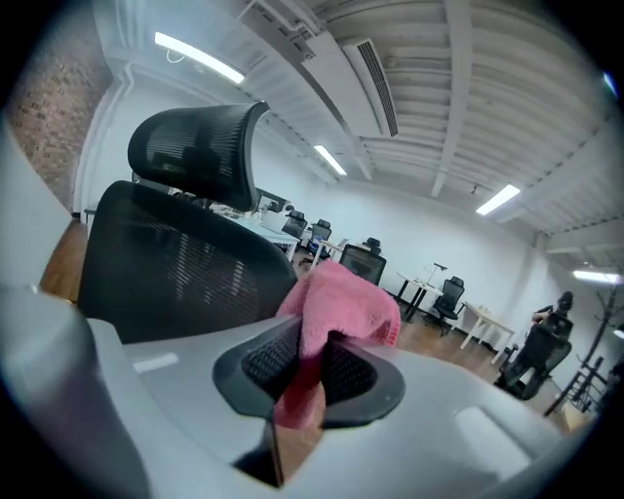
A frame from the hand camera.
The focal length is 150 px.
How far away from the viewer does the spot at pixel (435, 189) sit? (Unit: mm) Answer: roughly 2352 millimeters
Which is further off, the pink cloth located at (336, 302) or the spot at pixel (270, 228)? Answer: the spot at pixel (270, 228)
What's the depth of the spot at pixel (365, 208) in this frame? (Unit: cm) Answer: roughly 348.9 centimeters
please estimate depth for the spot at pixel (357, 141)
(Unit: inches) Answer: roughly 89.6 inches
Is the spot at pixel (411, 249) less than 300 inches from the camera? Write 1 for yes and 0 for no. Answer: 1
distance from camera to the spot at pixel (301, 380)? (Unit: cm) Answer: roughly 8.4 centimeters
